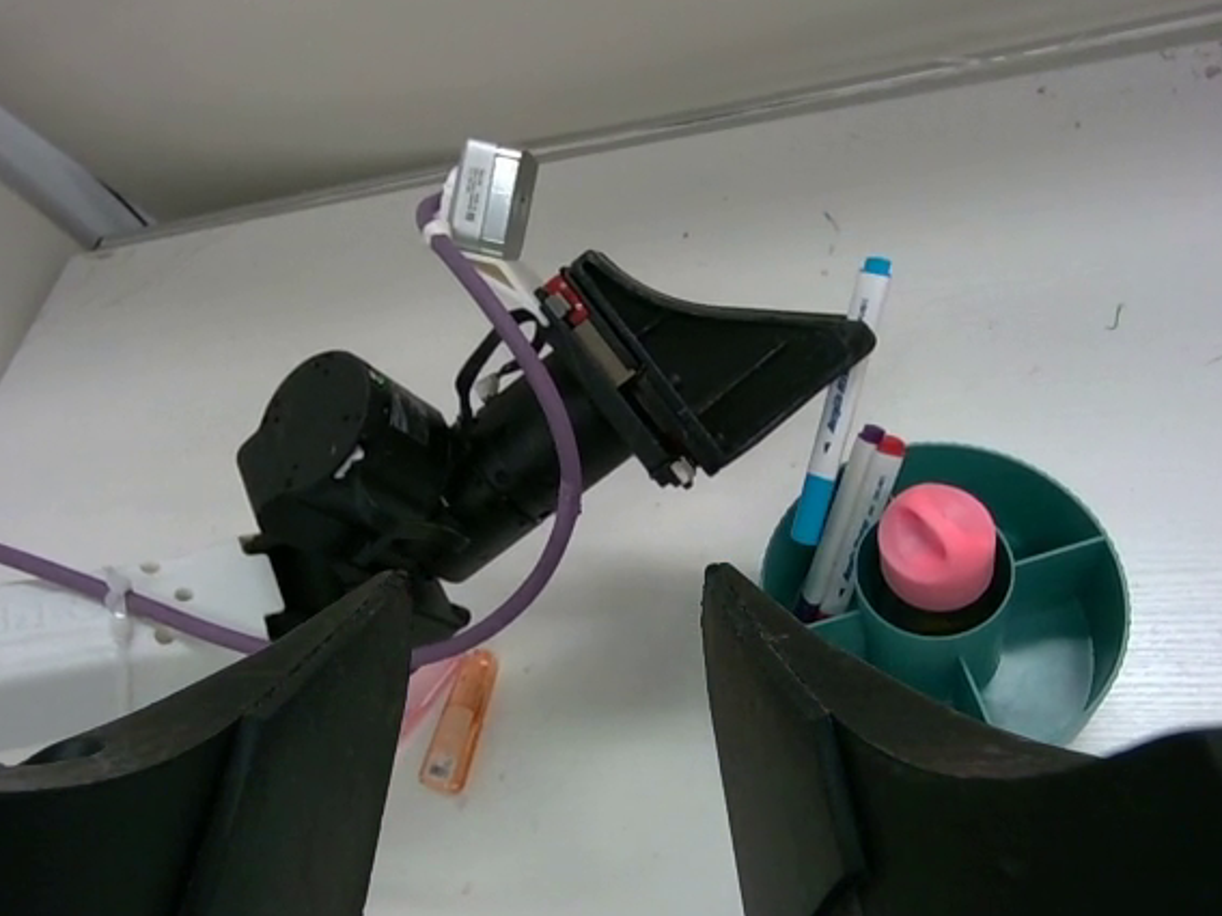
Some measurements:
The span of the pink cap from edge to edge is 0.040 m.
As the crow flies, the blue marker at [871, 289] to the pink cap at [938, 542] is 0.104 m.
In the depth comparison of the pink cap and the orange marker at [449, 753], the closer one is the pink cap.
